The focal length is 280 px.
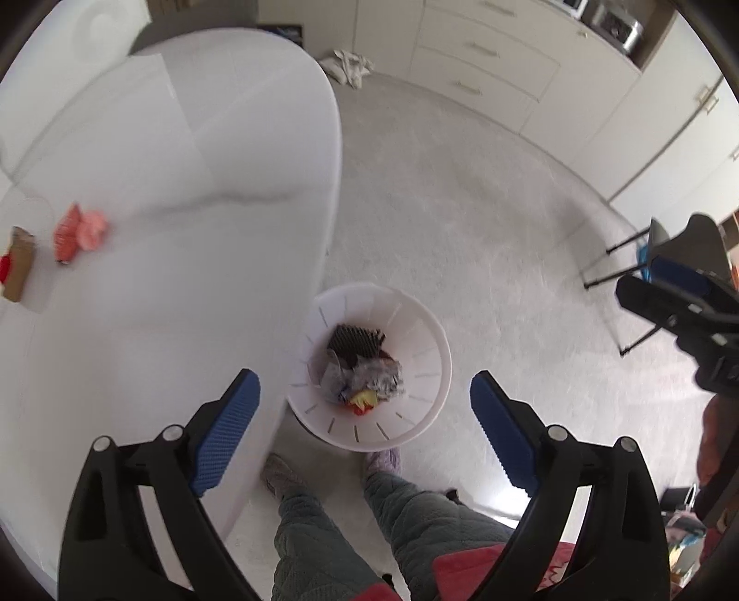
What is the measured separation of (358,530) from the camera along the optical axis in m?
0.738

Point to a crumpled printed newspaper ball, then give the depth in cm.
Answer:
(374, 377), 56.8 cm

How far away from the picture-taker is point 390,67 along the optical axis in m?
1.357

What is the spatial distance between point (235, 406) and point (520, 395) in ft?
3.638

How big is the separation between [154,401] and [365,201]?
1084 mm

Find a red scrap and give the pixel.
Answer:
[4, 268]

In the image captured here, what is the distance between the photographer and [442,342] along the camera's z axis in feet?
1.373

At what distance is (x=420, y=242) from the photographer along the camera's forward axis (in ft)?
3.542

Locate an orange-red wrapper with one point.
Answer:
[65, 234]

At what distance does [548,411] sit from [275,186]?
1.210 m

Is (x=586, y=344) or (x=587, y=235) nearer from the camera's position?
(x=586, y=344)

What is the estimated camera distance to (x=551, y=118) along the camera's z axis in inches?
44.78

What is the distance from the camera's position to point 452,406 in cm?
89.9

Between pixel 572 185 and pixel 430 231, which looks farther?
pixel 572 185

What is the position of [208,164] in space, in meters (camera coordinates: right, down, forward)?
(-0.150, -0.132, 0.223)

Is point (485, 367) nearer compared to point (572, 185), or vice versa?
point (485, 367)

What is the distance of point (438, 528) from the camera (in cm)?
31.5

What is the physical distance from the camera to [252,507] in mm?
714

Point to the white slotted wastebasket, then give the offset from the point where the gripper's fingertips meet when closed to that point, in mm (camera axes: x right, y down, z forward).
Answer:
[416,324], offset (87, 3, 336)

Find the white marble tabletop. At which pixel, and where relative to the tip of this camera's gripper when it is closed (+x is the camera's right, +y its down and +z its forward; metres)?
(139, 194), offset (-0.230, -0.144, 0.077)

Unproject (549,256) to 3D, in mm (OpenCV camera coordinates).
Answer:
(886, -213, 1140)

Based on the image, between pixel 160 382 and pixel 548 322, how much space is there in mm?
1283

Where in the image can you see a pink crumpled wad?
[93, 227]
